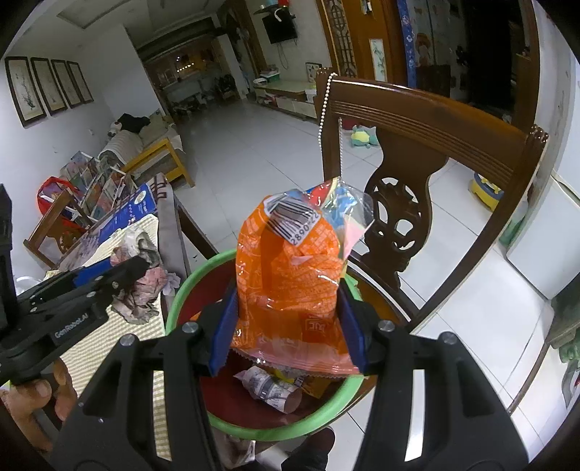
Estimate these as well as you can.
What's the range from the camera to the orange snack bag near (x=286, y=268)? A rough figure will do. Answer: Somewhere near 11 cm.
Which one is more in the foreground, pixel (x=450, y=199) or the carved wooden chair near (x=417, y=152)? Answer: The carved wooden chair near (x=417, y=152) is the nearer one.
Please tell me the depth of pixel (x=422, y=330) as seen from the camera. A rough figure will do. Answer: Around 80 cm.
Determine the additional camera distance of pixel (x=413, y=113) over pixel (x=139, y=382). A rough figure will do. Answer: Around 21 cm deeper.
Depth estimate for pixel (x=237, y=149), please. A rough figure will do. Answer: The depth is 241 cm.
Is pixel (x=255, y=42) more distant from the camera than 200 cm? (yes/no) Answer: yes
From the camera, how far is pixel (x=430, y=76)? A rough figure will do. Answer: The camera is 154 cm from pixel (x=430, y=76).
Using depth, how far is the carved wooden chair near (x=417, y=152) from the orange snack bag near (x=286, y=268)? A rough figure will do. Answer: My estimate is 31 cm.
